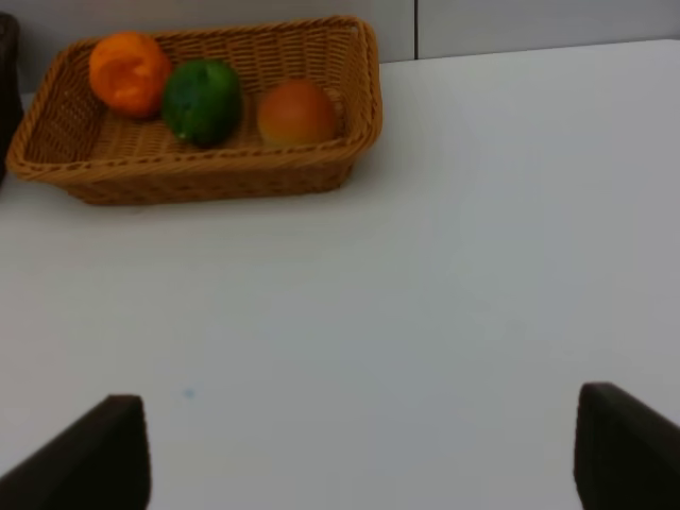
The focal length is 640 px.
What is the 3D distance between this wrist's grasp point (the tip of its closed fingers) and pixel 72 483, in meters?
0.051

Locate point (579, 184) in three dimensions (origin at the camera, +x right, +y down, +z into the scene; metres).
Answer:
(0.191, -0.059, 0.509)

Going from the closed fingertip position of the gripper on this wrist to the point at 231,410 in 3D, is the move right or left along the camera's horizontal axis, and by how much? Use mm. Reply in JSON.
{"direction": "left", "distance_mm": 74}

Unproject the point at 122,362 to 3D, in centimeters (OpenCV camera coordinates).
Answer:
(-15.0, 7.2, 44.7)

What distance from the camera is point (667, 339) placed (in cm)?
41.3

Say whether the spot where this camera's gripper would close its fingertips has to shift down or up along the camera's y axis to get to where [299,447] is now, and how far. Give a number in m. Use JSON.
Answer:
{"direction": "down", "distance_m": 0.084}

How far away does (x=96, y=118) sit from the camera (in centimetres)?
60.7

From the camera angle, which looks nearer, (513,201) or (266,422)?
(266,422)

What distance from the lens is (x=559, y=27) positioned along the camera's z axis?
0.611 metres

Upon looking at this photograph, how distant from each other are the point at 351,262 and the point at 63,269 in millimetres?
228

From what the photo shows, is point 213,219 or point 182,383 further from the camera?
point 213,219

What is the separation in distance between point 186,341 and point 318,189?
0.165m

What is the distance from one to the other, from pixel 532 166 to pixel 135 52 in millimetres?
350

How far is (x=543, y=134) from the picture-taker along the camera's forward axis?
21.73 inches

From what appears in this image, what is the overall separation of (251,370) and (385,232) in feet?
0.497

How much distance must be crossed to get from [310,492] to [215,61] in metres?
0.372

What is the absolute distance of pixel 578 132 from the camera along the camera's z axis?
54.9cm

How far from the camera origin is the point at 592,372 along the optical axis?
40.4cm

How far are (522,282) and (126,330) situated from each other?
11.23 inches

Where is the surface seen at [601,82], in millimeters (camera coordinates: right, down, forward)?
(240, -162, 589)

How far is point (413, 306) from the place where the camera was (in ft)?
1.481

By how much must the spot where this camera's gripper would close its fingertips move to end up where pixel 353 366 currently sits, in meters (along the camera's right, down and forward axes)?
(0.005, 0.040, 0.305)

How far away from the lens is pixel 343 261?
1.591 feet

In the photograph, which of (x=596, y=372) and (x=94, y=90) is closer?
(x=596, y=372)

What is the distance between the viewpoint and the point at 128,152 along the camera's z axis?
23.05 inches
